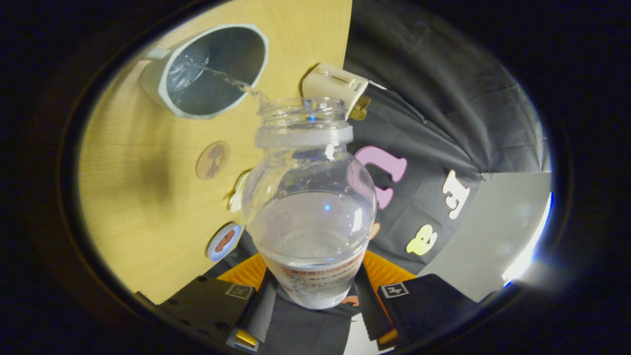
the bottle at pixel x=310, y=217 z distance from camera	2.5 inches.
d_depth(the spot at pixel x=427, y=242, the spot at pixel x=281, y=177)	30.7 inches.
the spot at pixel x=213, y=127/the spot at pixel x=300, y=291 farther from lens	The spot at pixel x=213, y=127.
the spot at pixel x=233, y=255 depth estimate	30.0 inches.
